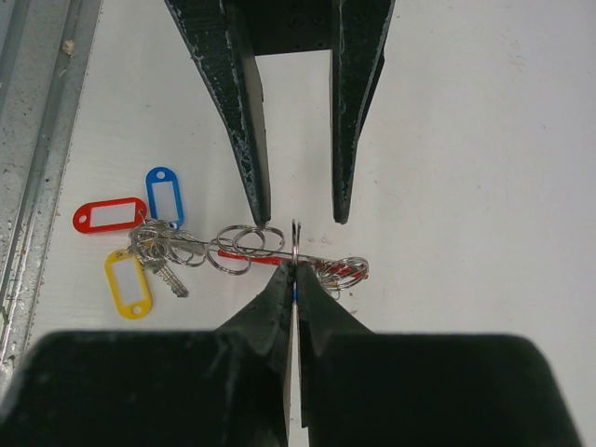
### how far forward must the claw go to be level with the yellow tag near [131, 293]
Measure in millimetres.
Around 40mm

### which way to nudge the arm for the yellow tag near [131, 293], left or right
Left

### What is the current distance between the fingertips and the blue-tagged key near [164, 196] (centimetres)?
Around 15.7cm

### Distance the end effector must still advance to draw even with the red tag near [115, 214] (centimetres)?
Around 8.4cm

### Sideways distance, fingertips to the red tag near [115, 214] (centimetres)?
Left: 12.7cm

